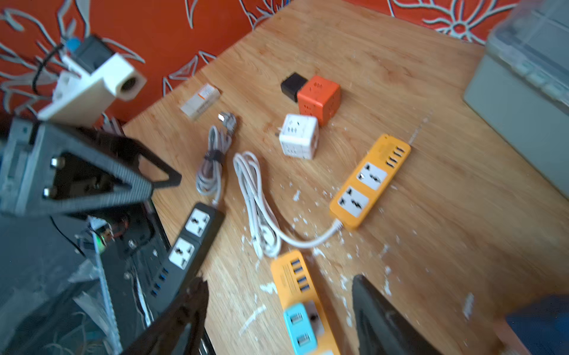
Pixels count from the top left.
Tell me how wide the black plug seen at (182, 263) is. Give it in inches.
Just about 2 in.
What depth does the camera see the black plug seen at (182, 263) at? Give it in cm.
About 32 cm from the camera.
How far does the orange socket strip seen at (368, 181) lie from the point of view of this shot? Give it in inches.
Close to 12 in.
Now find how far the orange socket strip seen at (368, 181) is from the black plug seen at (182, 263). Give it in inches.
Somewhere around 12 in.
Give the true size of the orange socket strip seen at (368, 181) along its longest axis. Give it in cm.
It's about 16 cm long.
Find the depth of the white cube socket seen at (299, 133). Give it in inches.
Roughly 14 in.
